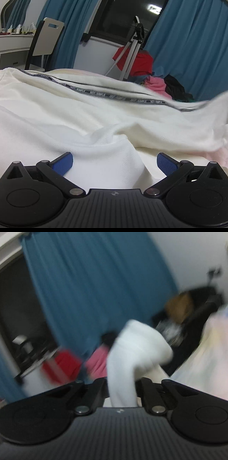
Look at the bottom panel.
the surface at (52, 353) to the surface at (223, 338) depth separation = 0.68 metres
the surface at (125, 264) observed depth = 1.40 metres
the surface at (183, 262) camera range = 1.26 metres
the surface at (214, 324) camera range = 0.44 metres
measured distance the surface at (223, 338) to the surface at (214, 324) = 0.11 metres
